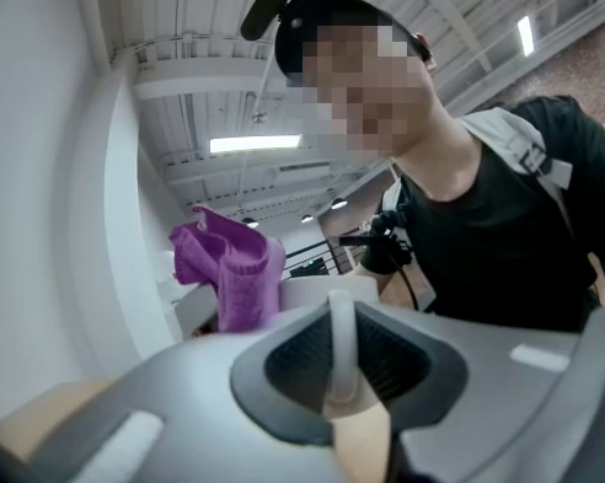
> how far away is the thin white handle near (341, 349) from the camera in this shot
0.10 m
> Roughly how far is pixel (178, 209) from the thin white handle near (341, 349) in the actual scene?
4.49 m
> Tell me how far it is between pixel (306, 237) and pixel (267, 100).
4.34 m
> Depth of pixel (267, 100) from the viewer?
2.10 m
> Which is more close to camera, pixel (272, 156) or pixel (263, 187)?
pixel (272, 156)
